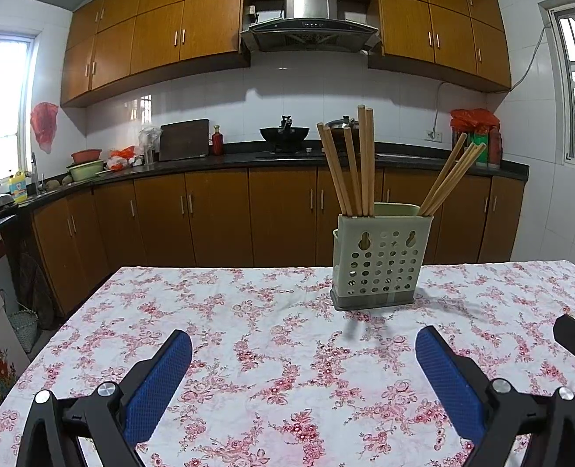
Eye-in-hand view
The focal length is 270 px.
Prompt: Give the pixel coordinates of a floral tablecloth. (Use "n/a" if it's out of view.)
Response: [261, 363]

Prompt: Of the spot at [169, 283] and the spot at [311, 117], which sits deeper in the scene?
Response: the spot at [311, 117]

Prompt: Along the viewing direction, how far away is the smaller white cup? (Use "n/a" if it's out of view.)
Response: n/a

